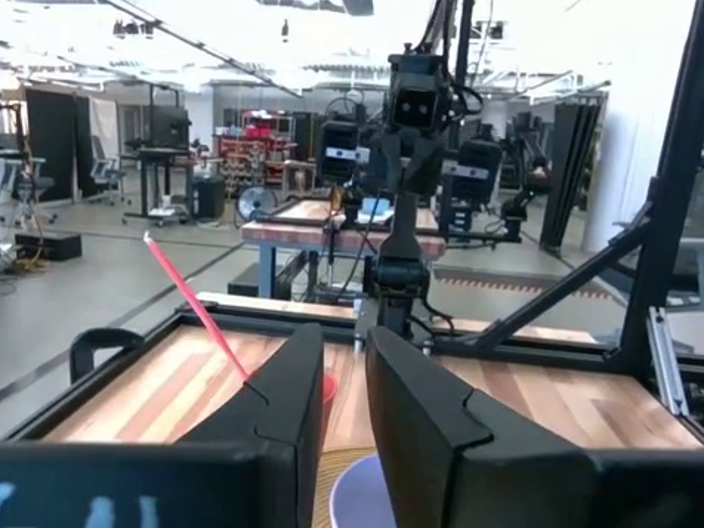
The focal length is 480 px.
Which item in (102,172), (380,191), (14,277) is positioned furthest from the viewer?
(102,172)

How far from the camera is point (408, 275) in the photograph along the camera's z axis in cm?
77.4

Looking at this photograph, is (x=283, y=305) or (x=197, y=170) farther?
(x=197, y=170)

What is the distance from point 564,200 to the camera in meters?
5.18

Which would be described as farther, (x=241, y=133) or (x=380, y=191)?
(x=241, y=133)

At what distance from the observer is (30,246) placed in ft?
14.22

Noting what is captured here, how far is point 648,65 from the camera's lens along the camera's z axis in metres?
4.61

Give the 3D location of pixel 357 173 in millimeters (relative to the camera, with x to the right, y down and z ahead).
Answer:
(4, -101, 541)

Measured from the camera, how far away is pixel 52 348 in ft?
8.82

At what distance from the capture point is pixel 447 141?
53.9cm

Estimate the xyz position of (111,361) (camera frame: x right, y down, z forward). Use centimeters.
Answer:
(-34.7, 14.1, 65.7)

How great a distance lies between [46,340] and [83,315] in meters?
0.45

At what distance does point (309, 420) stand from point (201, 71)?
5982mm

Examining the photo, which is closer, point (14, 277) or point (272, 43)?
point (14, 277)

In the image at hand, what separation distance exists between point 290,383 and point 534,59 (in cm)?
587.2

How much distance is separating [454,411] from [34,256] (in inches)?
205.70

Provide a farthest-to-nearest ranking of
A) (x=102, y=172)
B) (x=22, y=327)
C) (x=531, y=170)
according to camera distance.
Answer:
(x=102, y=172) > (x=22, y=327) > (x=531, y=170)

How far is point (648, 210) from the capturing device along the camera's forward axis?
28.84 inches

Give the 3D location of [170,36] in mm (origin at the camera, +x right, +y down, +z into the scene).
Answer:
(-2037, -2556, 5193)

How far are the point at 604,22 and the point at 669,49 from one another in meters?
0.87

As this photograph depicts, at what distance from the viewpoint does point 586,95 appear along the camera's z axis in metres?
5.30

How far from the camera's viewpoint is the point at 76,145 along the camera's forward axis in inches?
203.45

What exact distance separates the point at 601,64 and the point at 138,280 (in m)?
5.13
